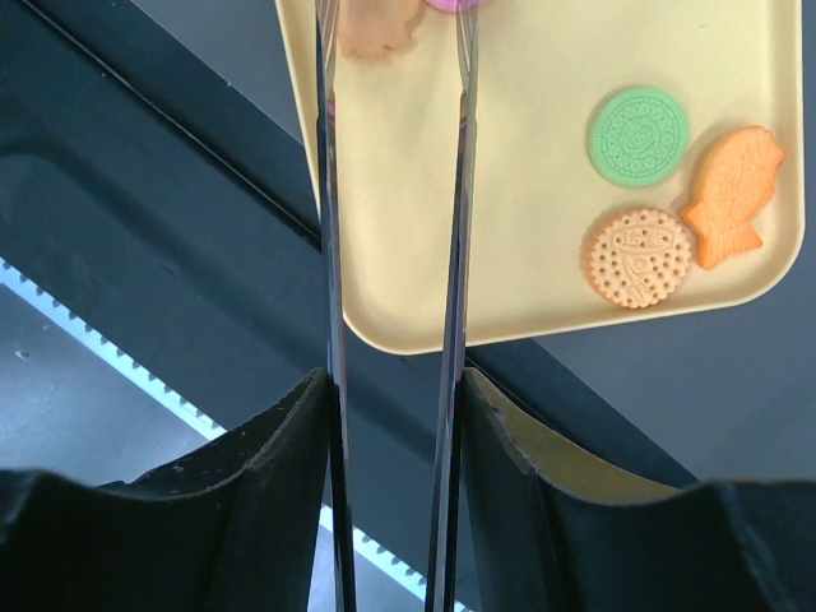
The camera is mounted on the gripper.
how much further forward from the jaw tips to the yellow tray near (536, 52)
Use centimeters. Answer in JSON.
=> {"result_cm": 15.7}
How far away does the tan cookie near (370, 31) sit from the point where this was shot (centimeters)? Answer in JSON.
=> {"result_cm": 22.0}
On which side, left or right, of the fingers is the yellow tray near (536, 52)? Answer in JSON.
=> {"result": "right"}
